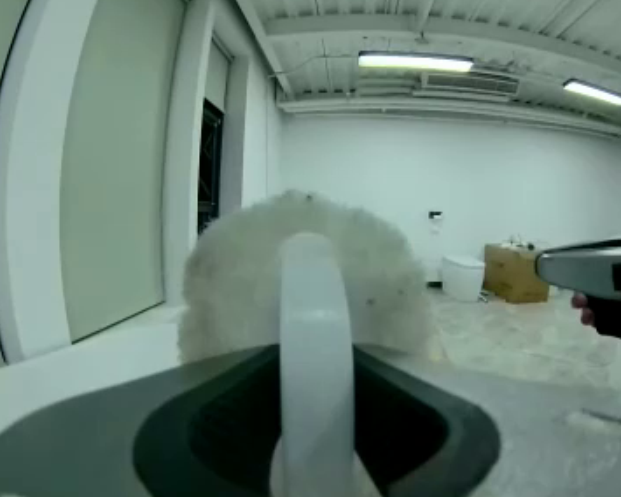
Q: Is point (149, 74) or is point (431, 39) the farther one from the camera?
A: point (431, 39)
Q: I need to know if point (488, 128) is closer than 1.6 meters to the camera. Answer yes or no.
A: no
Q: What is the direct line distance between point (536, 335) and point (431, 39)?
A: about 2.58 meters
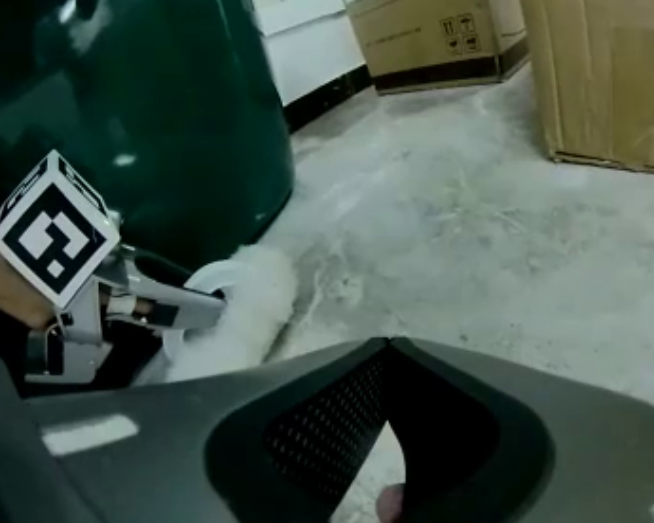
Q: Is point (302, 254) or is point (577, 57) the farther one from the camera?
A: point (302, 254)
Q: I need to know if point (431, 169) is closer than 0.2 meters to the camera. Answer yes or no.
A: no
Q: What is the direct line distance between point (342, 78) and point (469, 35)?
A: about 0.58 meters
